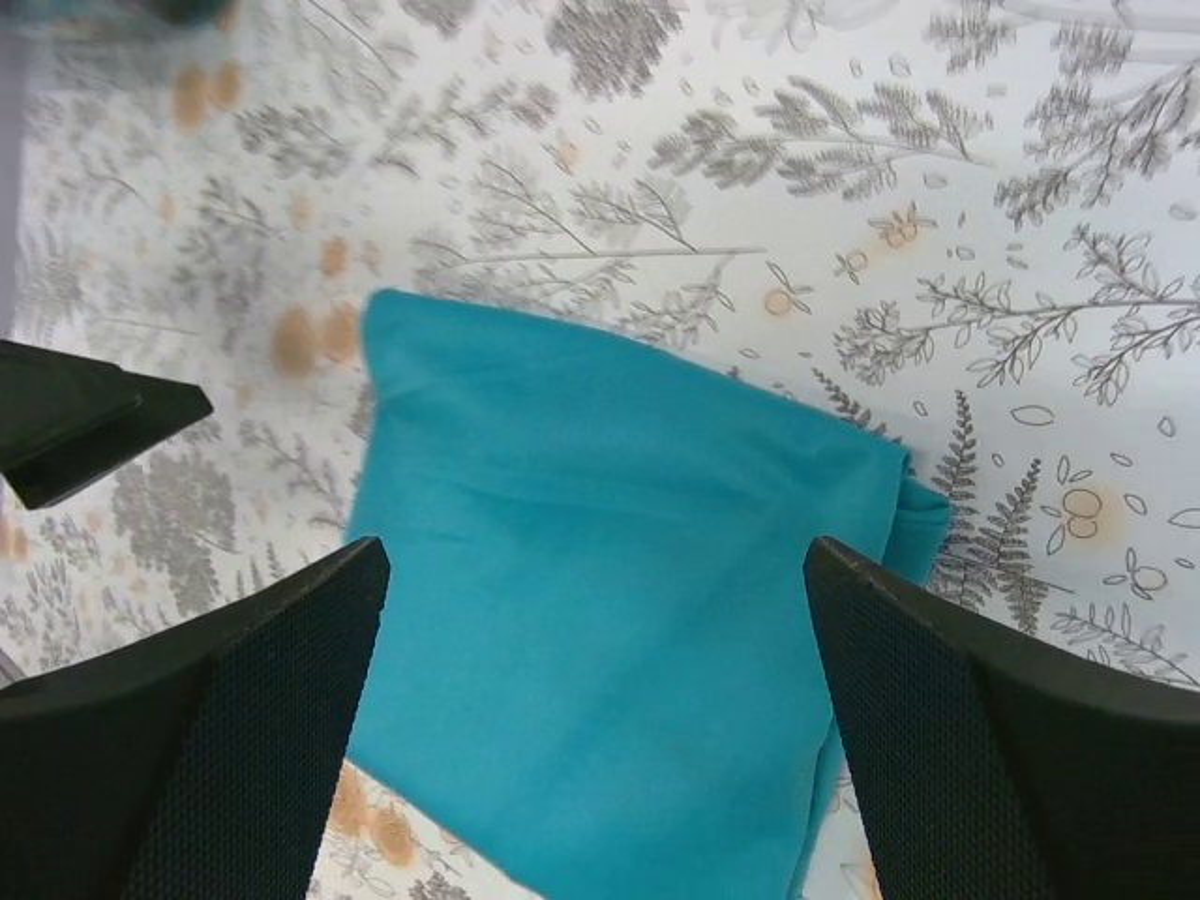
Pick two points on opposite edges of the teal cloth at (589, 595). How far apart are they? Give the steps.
True size ≈ 19.3 cm
Endpoints: (491, 857), (678, 361)
Size in the image = √((678 − 491)² + (857 − 361)²) = 530 px
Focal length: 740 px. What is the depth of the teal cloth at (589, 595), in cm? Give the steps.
Distance from the camera = focal length × true size / size in the image = 740 × 19.3 / 530 = 26.9 cm
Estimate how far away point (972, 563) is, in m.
0.21
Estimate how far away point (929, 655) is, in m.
0.09
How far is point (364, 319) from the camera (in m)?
0.31
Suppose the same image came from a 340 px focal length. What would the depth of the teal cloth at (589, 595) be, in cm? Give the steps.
Distance from the camera = focal length × true size / size in the image = 340 × 19.3 / 530 = 12.4 cm
